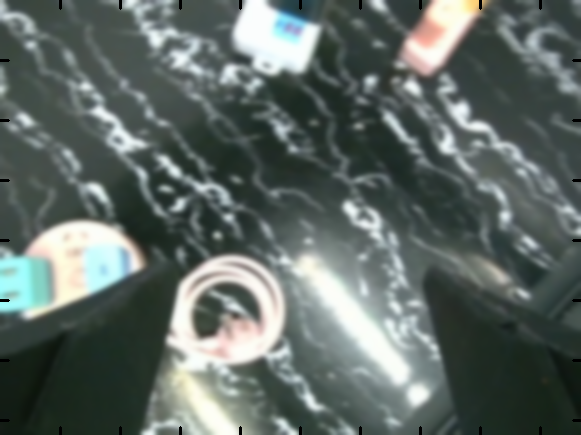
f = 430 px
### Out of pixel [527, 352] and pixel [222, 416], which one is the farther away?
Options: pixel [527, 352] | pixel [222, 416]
pixel [222, 416]

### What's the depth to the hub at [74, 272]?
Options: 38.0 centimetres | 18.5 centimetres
38.0 centimetres

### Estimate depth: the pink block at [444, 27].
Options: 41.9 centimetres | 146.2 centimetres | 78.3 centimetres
41.9 centimetres

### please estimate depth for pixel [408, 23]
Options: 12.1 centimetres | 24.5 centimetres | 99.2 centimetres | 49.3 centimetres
49.3 centimetres

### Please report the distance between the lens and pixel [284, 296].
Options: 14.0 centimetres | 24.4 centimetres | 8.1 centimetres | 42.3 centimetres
42.3 centimetres

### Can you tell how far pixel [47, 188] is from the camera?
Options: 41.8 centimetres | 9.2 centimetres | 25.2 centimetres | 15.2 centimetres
41.8 centimetres

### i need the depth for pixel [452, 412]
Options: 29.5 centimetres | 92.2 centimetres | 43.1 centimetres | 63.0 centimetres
43.1 centimetres

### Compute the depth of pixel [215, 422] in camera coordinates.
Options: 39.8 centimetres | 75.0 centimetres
39.8 centimetres

